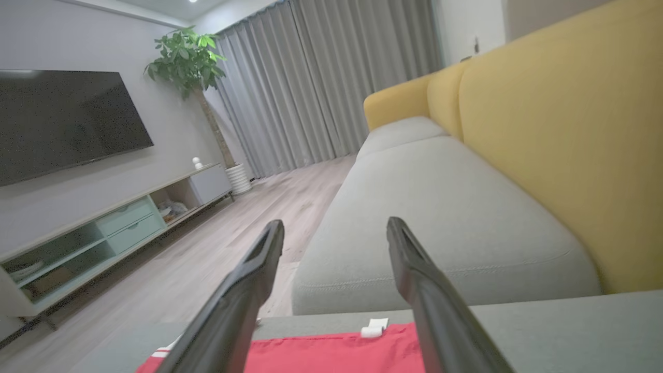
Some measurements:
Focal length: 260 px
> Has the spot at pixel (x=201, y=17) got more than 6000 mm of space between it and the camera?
No.
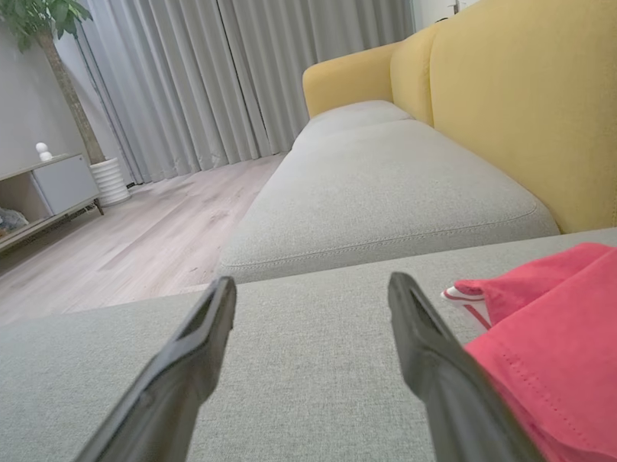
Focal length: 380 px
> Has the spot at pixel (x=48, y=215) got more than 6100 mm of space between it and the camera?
No.
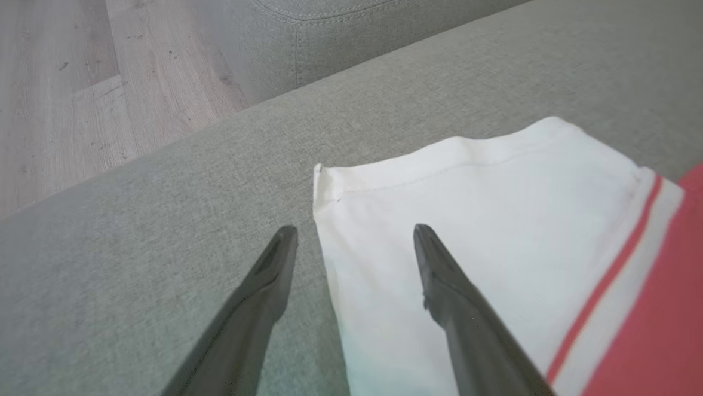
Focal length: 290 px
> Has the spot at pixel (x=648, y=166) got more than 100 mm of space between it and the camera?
Yes.
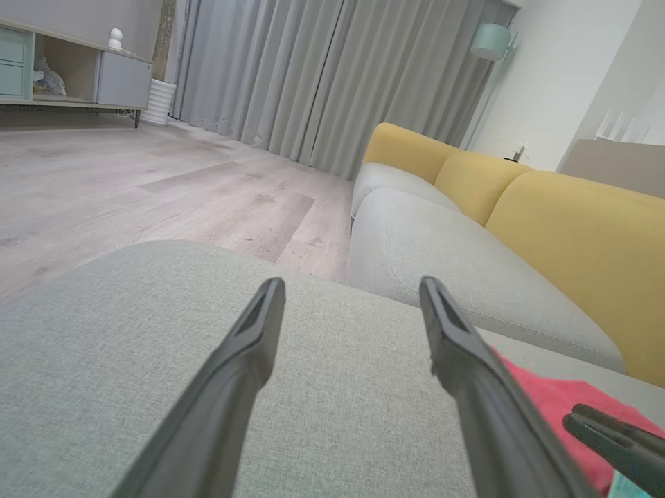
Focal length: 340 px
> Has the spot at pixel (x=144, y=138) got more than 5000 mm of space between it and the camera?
No.
